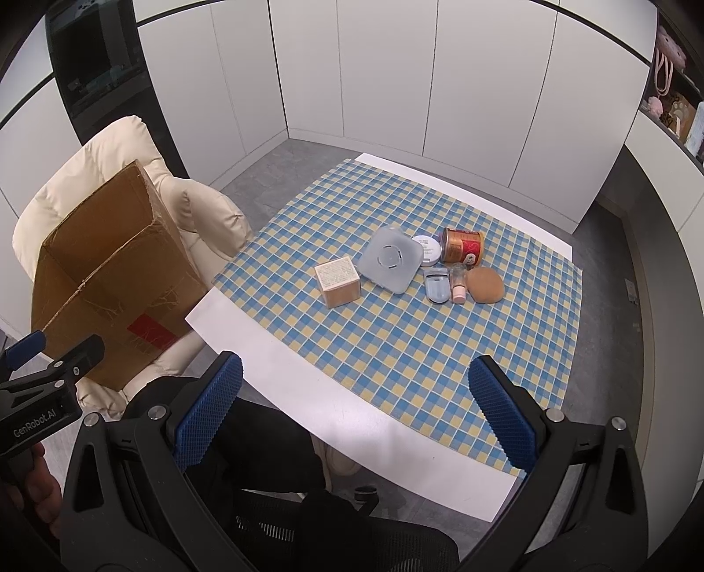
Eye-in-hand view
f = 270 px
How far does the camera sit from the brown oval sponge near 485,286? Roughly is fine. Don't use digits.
thirty-eight centimetres
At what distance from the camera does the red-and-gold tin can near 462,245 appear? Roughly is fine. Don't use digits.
thirty-eight centimetres
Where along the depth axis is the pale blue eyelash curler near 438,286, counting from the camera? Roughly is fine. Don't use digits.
thirty-eight centimetres
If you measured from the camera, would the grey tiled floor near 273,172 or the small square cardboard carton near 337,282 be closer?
the small square cardboard carton
